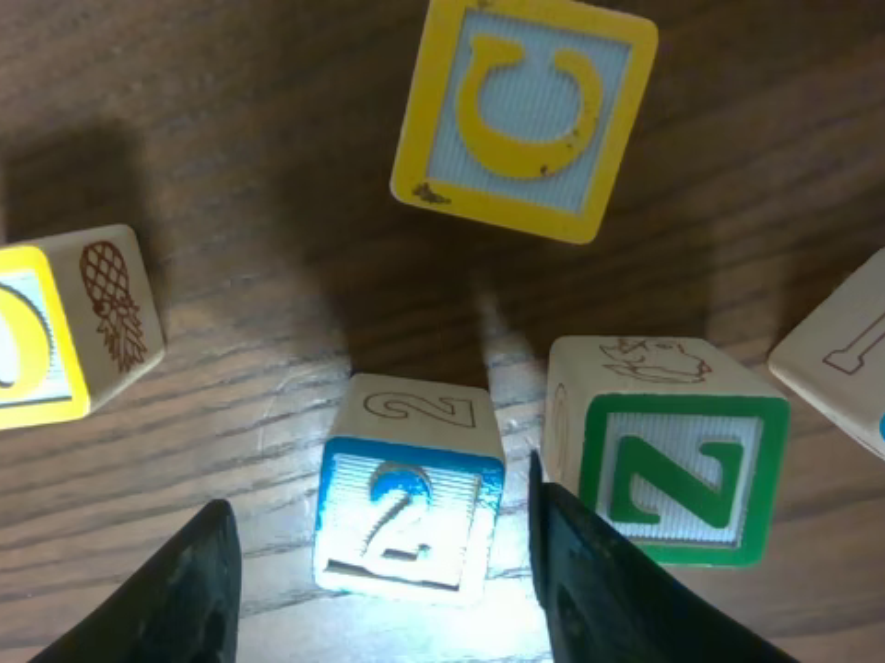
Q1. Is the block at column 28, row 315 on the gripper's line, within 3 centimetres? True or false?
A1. false

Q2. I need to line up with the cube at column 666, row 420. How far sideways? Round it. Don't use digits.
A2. four centimetres right

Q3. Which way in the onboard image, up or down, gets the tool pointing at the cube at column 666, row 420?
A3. up

